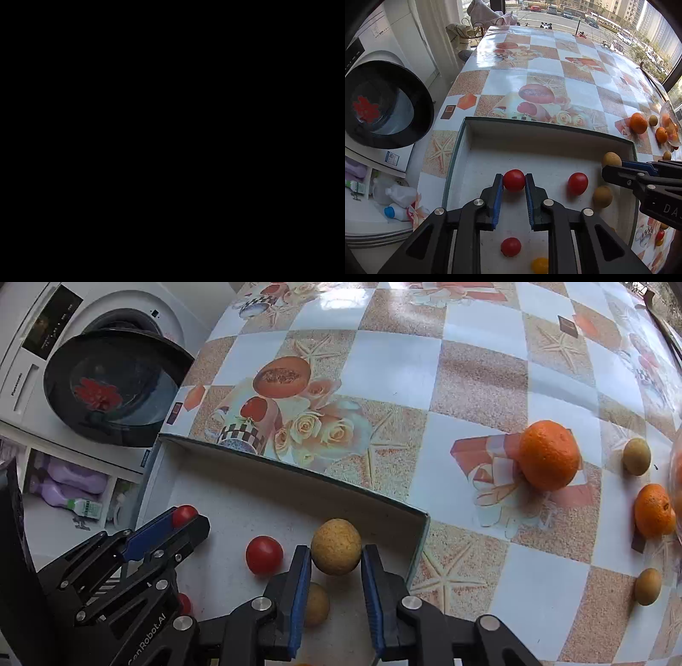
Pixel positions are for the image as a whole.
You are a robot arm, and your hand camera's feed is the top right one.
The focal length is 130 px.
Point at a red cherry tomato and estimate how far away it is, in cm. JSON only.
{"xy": [514, 180], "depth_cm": 11.5}
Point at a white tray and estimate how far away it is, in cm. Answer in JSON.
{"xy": [475, 135], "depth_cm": 14.8}
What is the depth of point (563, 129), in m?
0.12
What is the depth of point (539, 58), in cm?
21.9
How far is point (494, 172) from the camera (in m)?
0.14
